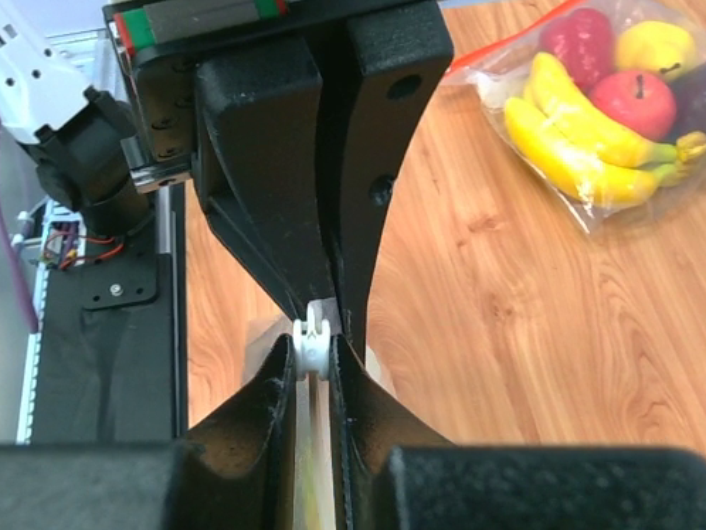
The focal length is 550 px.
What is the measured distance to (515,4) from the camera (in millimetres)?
687

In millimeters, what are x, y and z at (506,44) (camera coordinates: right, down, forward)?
(161, -232, 591)

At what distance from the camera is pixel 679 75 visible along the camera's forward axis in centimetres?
52.7

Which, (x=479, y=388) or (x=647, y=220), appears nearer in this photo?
(x=479, y=388)

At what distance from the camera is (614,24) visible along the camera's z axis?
0.577 meters

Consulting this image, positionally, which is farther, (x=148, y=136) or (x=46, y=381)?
(x=46, y=381)

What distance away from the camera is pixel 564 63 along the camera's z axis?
1.807 feet

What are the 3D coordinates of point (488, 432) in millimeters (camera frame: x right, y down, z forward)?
(104, 130, 426)

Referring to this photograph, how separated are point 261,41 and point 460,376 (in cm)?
39.0

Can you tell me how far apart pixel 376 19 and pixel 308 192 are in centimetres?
4.0

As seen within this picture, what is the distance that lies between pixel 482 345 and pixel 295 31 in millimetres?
398

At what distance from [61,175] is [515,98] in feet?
1.349

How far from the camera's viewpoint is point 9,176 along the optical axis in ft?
1.869

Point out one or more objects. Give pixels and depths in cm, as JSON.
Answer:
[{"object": "white zip slider", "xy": [319, 323], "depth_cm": 14.8}]

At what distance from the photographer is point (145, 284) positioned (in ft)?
1.608

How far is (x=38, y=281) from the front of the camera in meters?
0.498

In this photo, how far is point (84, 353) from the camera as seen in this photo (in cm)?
46.0

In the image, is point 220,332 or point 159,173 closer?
point 159,173
